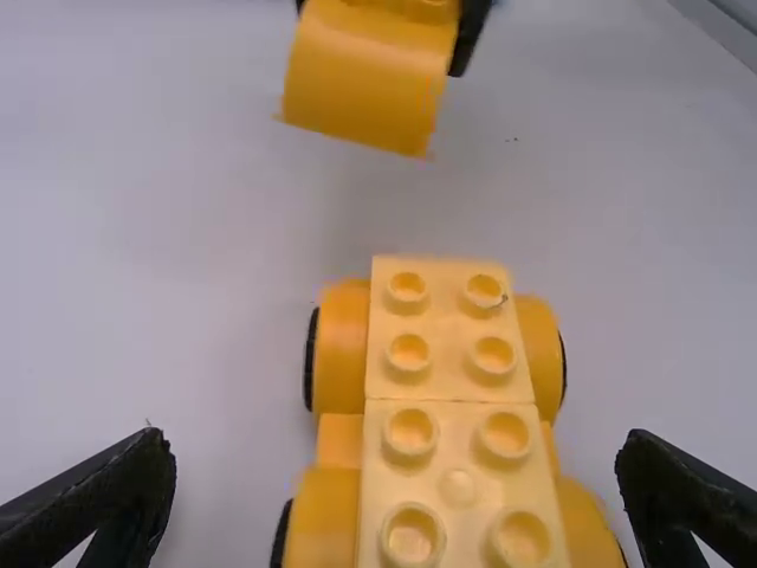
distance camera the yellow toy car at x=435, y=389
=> Around 0.086 m.
